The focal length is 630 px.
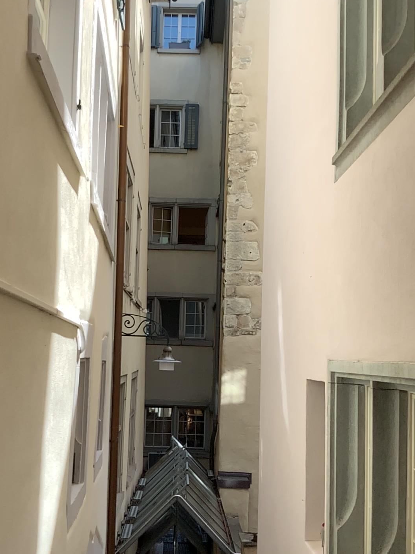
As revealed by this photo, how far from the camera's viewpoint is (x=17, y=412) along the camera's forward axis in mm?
2417

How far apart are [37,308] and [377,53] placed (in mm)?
2267

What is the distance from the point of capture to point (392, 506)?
309 cm

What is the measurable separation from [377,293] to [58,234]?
1.61 metres

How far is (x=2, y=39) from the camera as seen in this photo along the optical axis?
2.09 metres

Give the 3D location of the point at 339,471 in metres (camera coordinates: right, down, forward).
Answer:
(0.81, 1.19, 3.84)

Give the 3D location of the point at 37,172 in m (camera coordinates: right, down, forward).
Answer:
(-0.72, -0.44, 2.68)

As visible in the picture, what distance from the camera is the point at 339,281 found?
12.8 feet

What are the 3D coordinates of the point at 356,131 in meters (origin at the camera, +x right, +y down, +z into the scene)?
(0.82, -0.80, 3.56)

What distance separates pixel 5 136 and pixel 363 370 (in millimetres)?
2107

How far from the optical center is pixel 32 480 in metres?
2.77

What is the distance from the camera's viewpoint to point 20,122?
2329mm

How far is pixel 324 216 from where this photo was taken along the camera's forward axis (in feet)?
14.3

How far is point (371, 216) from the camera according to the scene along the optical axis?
332 cm

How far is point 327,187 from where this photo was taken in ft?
14.2
